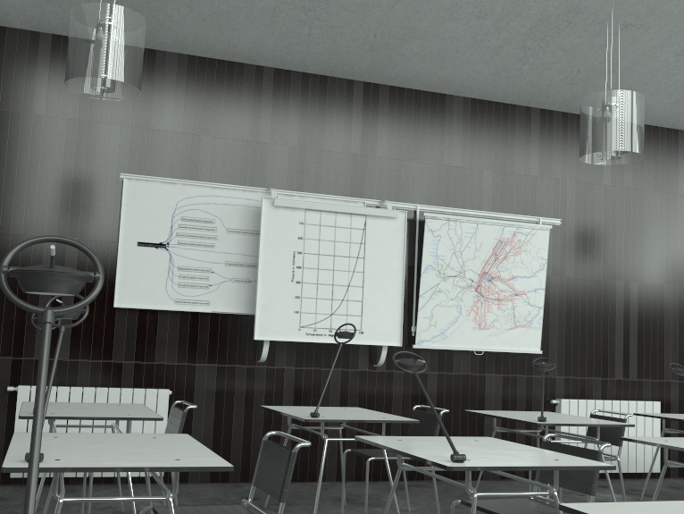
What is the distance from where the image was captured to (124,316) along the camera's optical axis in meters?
5.71

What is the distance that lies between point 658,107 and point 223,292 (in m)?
4.32

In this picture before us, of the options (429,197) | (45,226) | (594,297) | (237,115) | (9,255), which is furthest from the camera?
(594,297)

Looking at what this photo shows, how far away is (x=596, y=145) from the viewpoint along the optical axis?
472cm

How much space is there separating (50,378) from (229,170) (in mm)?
3764

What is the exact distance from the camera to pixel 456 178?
6.82 m

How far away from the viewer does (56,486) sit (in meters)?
2.44

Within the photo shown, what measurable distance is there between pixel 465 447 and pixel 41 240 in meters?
2.49

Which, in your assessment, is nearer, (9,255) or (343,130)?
(9,255)

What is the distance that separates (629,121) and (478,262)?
7.11ft

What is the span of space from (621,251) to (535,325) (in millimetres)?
1207

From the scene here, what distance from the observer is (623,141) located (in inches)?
184

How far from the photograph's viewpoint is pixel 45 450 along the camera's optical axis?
2.65 metres

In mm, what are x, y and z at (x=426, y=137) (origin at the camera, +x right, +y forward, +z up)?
(711, 6775, 1010)

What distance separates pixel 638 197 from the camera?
24.5 feet

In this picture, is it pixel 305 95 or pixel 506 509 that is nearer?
pixel 506 509

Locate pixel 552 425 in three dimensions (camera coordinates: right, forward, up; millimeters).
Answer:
(1255, 4772, -1004)

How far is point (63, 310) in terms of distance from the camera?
44.9 inches

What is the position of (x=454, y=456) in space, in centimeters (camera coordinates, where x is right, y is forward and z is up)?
(41, 285, -72)

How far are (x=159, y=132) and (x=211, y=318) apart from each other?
57.5 inches

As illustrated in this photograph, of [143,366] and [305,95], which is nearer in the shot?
[143,366]

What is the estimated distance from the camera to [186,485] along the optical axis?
5.70 meters

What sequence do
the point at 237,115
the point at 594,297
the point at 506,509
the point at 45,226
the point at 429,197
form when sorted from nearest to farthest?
the point at 506,509
the point at 45,226
the point at 237,115
the point at 429,197
the point at 594,297
